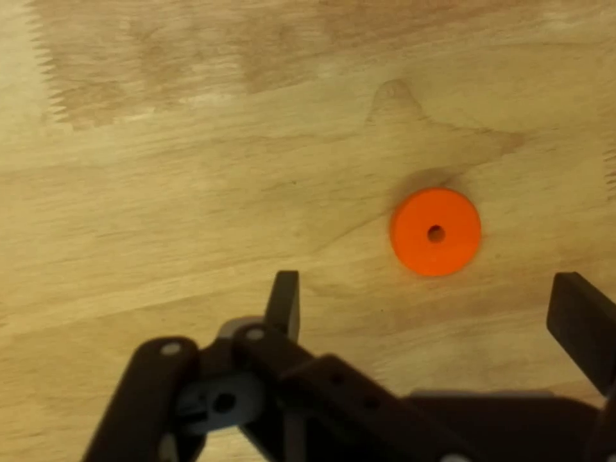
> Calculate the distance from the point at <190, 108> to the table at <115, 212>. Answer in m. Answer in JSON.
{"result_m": 0.054}
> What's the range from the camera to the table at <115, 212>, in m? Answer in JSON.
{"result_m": 0.203}
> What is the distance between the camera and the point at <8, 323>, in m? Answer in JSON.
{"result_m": 0.210}
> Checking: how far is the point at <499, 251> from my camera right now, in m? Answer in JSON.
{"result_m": 0.201}
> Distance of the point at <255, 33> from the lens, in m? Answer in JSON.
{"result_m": 0.191}
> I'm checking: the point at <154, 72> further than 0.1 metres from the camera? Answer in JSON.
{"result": true}
